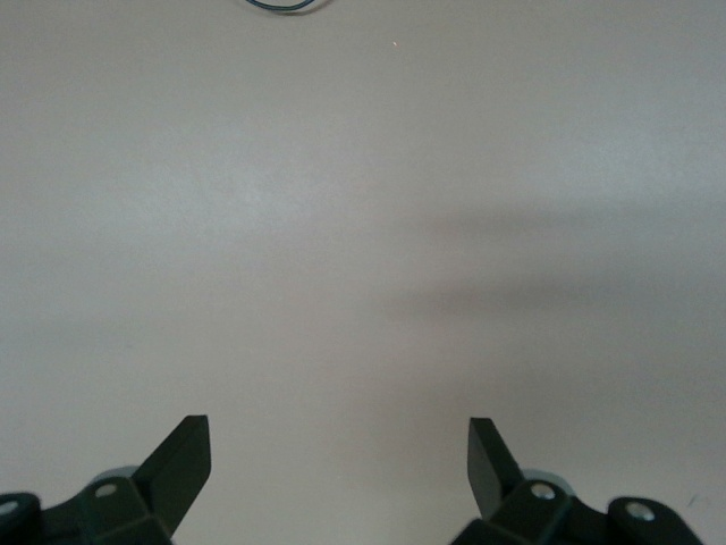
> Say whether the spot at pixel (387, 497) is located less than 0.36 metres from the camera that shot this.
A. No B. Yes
A
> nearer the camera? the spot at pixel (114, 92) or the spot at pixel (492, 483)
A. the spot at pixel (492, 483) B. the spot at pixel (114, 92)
A
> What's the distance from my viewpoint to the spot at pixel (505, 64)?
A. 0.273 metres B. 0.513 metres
B
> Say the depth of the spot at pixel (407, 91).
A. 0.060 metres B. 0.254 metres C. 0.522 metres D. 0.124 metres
C
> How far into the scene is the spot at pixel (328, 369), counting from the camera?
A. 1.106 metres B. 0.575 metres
B
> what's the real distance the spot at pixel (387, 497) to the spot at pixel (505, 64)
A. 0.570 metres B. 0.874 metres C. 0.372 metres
A
